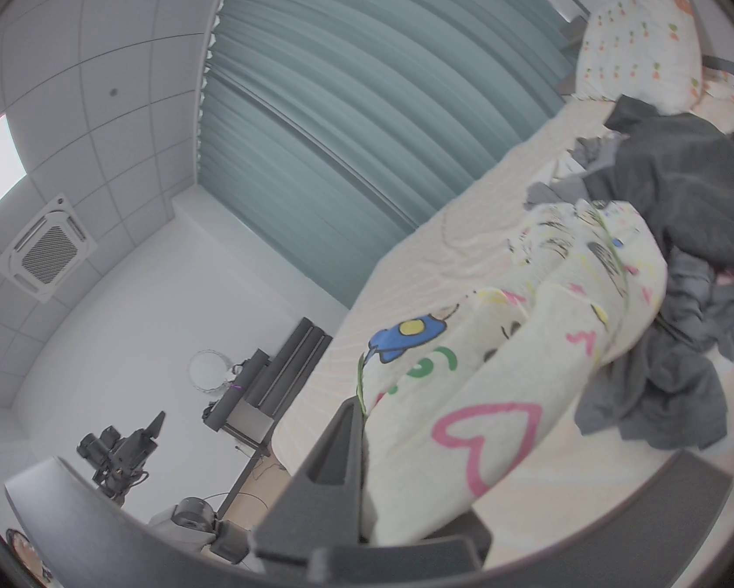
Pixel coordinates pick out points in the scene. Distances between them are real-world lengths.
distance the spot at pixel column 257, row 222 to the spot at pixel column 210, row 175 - 0.9 m.
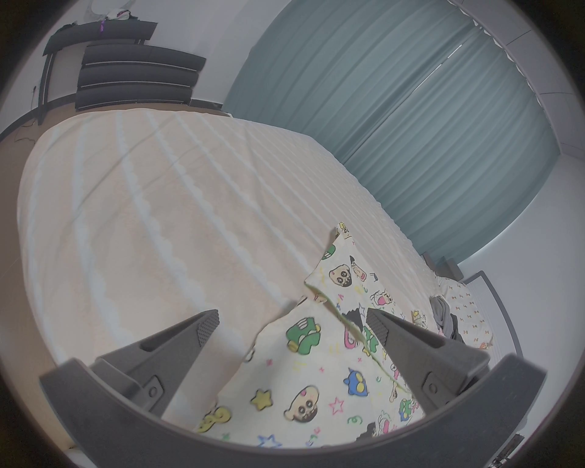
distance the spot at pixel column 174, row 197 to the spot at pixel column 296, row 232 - 0.2 m.
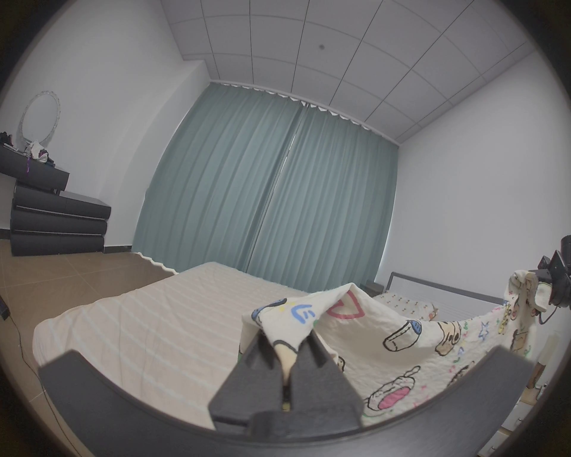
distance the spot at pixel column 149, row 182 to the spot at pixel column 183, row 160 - 0.6 m.
